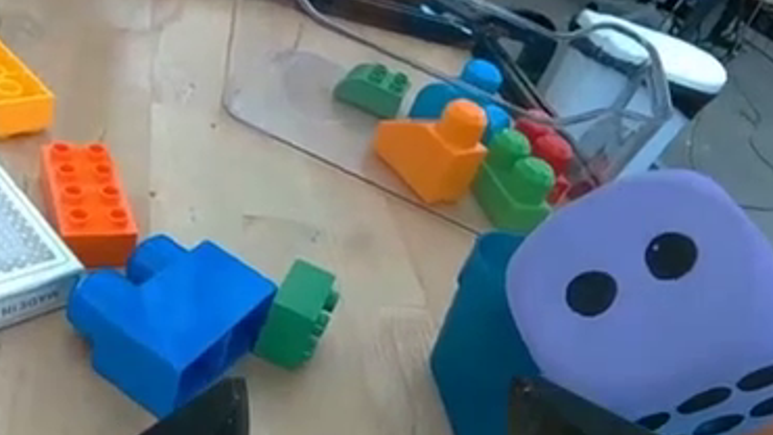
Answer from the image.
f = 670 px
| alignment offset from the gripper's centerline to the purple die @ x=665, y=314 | Right 10cm / down 3cm |
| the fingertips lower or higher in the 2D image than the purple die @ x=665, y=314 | Lower |
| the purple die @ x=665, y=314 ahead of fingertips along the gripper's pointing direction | 10cm |
